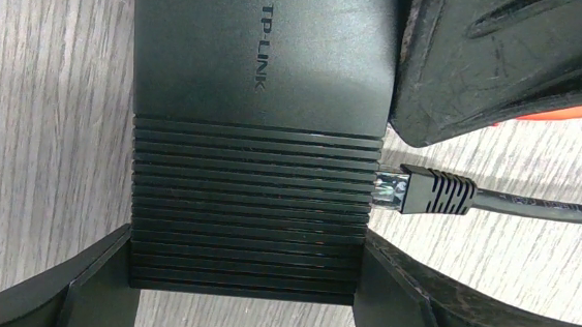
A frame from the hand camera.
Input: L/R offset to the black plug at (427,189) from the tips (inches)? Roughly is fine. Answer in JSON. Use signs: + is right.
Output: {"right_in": 2}
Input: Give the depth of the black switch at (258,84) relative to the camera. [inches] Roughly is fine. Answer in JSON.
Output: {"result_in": 4}
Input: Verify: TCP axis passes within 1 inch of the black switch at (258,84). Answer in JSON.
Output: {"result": false}
